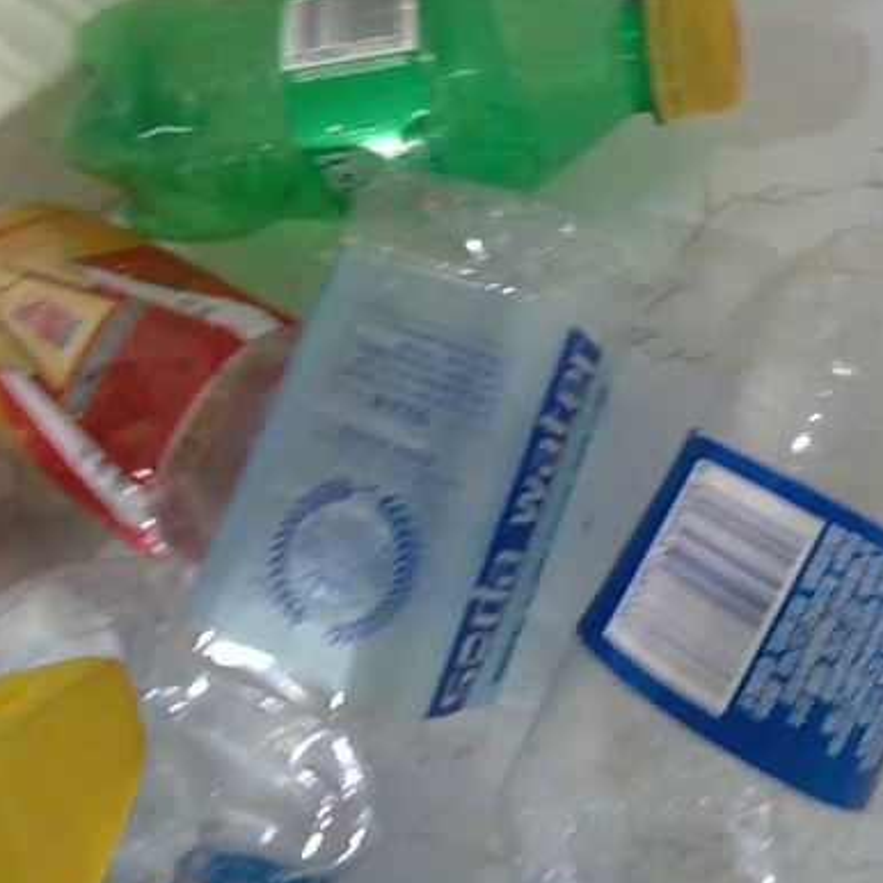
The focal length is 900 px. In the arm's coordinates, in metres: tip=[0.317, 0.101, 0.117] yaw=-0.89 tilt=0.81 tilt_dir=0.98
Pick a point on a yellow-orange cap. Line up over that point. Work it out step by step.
Yellow-orange cap: at (691, 19)
Going straight down, the gripper lands at: (674, 700)
Gap right in the picture: about 0.006 m
Gap up in the picture: about 0.131 m
Picture right, in the arm's axes = (cos(yaw), sin(yaw)) = (cos(-0.89), sin(-0.89)) = (0.629, -0.777)
Picture up, in the arm's axes = (-sin(yaw), cos(yaw)) = (0.777, 0.629)
Move = gap right * picture right + gap up * picture up = 0.006 * (0.629, -0.777) + 0.131 * (0.777, 0.629) = (0.106, 0.078) m
New position = tip + move = (0.317, 0.101) + (0.106, 0.078) = (0.423, 0.179) m
Length of the move = sqrt(0.106^2 + 0.078^2) = 0.132 m
Lined up to begin with (within 0.02 m)? 0.132 >= 0.02, so no
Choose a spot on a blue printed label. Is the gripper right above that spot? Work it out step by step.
Blue printed label: at (762, 609)
Going straight down, the gripper lands at: (674, 700)
Gap right in the picture: about 0.014 m
Gap up in the picture: about 0.013 m
Picture right, in the arm's axes = (cos(yaw), sin(yaw)) = (cos(-0.89), sin(-0.89)) = (0.629, -0.777)
Picture up, in the arm's axes = (-sin(yaw), cos(yaw)) = (0.777, 0.629)
Move = gap right * picture right + gap up * picture up = 0.014 * (0.629, -0.777) + 0.013 * (0.777, 0.629) = (0.019, -0.003) m
New position = tip + move = (0.317, 0.101) + (0.019, -0.003) = (0.336, 0.098) m
Length of the move = sqrt(0.019^2 + (-0.003)^2) = 0.019 m
Lined up (within 0.02 m)? 0.019 < 0.02, so yes
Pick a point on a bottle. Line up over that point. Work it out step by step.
Bottle: at (456, 58)
Going straight down, the gripper lands at: (674, 700)
Gap right in the picture: about -0.040 m
Gap up in the picture: about 0.122 m
Picture right, in the arm's axes = (cos(yaw), sin(yaw)) = (cos(-0.89), sin(-0.89)) = (0.629, -0.777)
Picture up, in the arm's axes = (-sin(yaw), cos(yaw)) = (0.777, 0.629)
Move = gap right * picture right + gap up * picture up = -0.040 * (0.629, -0.777) + 0.122 * (0.777, 0.629) = (0.070, 0.108) m
New position = tip + move = (0.317, 0.101) + (0.070, 0.108) = (0.387, 0.209) m
Length of the move = sqrt(0.070^2 + 0.108^2) = 0.129 m
Lined up to begin with (within 0.02 m)? 0.129 >= 0.02, so no
